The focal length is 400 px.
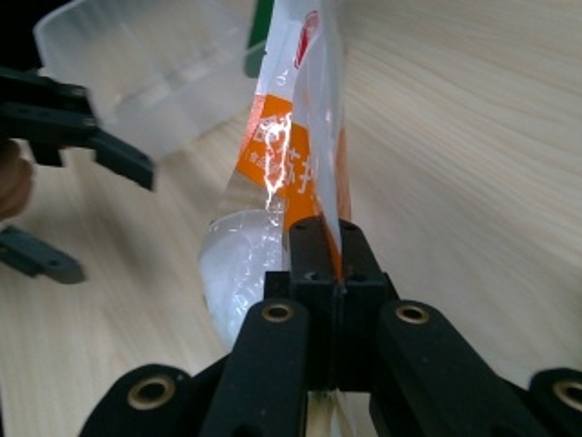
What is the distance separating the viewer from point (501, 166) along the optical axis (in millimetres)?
242

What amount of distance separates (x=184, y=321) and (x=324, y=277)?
6.87 inches

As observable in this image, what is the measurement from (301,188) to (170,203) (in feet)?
0.639

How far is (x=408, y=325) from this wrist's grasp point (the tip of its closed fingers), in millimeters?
49

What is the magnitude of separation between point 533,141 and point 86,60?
1.222 feet

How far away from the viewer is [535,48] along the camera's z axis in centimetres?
29.7

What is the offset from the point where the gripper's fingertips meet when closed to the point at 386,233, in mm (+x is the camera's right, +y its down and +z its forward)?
(50, 3, 121)

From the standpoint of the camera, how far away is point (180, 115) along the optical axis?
302 millimetres

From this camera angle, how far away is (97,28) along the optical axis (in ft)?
1.165

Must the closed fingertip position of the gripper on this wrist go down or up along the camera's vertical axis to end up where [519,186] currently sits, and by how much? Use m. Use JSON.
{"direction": "up", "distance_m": 0.025}

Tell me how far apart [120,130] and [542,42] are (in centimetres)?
32.0

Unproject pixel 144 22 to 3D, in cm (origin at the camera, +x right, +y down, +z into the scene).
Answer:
(-14.0, -18.7, 37.1)

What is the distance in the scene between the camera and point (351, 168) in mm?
271

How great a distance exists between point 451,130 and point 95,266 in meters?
0.264

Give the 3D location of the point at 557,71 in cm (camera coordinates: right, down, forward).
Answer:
(18.5, -10.2, 27.8)

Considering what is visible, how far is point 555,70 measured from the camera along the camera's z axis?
27.9 centimetres

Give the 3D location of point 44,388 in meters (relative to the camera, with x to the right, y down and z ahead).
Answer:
(-0.144, 0.100, 0.226)

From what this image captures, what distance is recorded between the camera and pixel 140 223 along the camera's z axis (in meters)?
0.290

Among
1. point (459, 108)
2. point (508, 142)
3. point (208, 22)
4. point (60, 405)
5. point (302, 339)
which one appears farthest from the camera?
point (208, 22)

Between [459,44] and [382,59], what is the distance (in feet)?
0.199

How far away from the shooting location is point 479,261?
210 millimetres

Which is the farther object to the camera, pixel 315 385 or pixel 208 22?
pixel 208 22

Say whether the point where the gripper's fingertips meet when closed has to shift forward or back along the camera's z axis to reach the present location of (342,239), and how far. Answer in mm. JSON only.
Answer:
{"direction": "back", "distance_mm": 20}

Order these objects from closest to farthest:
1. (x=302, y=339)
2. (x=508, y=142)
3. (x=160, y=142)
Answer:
(x=302, y=339) → (x=508, y=142) → (x=160, y=142)

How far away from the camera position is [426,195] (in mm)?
243

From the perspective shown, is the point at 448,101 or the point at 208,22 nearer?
the point at 448,101

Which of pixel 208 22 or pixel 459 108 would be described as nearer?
pixel 459 108
